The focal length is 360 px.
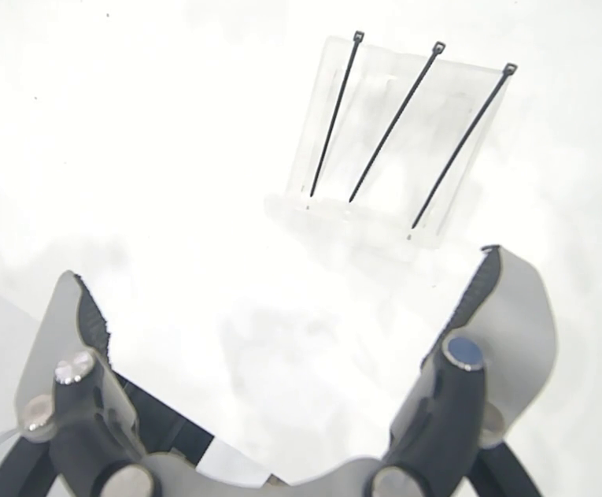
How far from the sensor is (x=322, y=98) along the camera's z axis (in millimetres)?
226

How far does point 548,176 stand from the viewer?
211mm

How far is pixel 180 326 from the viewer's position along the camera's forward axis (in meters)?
0.29

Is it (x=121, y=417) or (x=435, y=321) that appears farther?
(x=435, y=321)

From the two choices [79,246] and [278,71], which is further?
[79,246]

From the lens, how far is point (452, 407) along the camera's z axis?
0.239ft

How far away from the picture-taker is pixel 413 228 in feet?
0.76

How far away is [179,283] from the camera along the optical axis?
0.28m

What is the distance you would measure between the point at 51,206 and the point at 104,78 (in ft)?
0.39

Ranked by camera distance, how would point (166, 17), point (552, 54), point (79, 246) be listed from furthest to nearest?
point (79, 246)
point (166, 17)
point (552, 54)

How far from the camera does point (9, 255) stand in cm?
31.6

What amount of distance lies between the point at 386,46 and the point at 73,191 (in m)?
0.26

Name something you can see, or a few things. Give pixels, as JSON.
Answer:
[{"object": "clear rack", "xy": [374, 89]}]

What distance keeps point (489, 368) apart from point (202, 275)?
229 mm

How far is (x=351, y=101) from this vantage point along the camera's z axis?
0.22 m

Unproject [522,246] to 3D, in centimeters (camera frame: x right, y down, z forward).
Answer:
(13.8, -0.1, 22.3)

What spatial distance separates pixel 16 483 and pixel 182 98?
237 millimetres

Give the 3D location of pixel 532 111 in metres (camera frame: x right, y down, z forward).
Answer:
(0.132, -0.078, 0.205)
